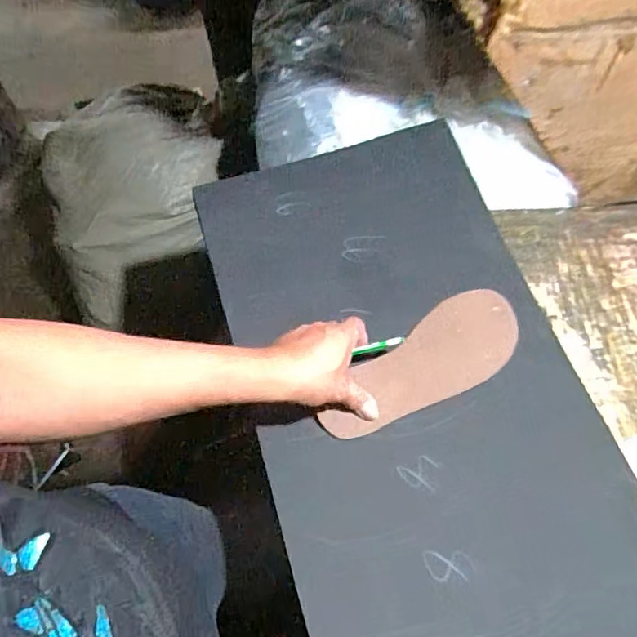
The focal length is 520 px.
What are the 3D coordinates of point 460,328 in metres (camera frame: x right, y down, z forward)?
(0.157, 0.011, 0.575)

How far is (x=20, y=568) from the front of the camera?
0.256 metres

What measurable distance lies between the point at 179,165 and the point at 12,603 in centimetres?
94.5

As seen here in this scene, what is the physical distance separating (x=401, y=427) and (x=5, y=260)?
58.39 inches

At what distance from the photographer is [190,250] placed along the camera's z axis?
43.79 inches

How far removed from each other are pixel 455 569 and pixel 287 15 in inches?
41.14

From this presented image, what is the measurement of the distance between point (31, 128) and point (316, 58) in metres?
1.372

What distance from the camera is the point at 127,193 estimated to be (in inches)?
43.16

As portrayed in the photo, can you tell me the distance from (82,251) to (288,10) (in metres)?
0.662

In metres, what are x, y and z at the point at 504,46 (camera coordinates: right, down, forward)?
(0.196, -0.287, 0.547)

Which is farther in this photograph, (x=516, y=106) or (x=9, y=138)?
(x=9, y=138)

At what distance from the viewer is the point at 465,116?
0.687m

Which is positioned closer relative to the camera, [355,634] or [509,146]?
[355,634]

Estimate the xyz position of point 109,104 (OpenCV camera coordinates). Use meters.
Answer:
(-0.445, -0.456, 1.107)

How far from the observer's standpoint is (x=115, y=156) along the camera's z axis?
1.094m

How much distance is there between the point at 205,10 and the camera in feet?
6.134

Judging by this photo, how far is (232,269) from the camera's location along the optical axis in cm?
64.2

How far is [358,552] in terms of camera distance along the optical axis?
19.21 inches

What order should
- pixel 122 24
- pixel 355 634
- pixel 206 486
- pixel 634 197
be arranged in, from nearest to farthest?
pixel 355 634, pixel 206 486, pixel 634 197, pixel 122 24

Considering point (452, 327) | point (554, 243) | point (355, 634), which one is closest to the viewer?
point (355, 634)

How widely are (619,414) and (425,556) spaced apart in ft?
0.885

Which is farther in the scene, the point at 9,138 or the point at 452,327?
the point at 9,138

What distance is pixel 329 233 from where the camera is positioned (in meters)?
0.649
